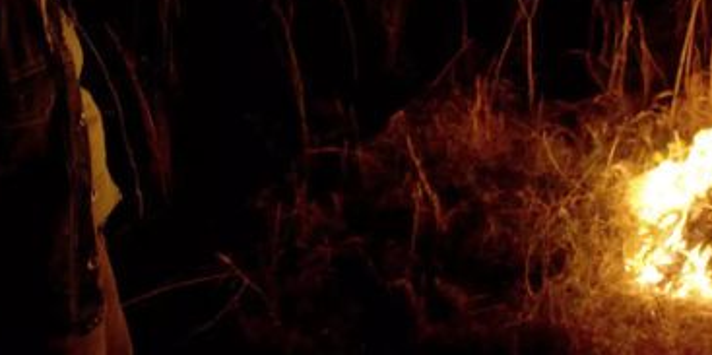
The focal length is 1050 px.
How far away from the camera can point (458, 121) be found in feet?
15.3

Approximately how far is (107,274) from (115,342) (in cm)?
23

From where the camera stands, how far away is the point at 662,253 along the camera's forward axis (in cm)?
382

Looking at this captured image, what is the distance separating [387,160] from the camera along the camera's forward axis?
451cm

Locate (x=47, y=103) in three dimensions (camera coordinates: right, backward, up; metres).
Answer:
(-0.67, -2.43, 0.17)

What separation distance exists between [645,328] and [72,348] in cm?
183

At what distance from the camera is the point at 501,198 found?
422 cm

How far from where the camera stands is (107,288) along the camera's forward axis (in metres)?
3.04

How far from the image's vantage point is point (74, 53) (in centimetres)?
267

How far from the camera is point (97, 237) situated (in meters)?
2.81

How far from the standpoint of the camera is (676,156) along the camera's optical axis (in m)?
4.25

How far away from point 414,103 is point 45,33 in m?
2.67

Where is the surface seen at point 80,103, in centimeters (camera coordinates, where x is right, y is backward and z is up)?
(-63, -255, 18)

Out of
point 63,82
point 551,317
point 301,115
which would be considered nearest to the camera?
point 63,82

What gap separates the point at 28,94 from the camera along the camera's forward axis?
2.38 m

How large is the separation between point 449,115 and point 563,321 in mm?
1415

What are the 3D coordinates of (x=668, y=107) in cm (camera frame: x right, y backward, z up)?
(140, -458, 31)

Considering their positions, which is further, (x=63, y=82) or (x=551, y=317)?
(x=551, y=317)

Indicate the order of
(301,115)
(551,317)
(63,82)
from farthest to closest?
(301,115) → (551,317) → (63,82)

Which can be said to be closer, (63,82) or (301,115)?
(63,82)

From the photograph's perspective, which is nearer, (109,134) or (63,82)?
(63,82)

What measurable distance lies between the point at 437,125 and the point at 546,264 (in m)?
1.08

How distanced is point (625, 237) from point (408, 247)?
0.82 m
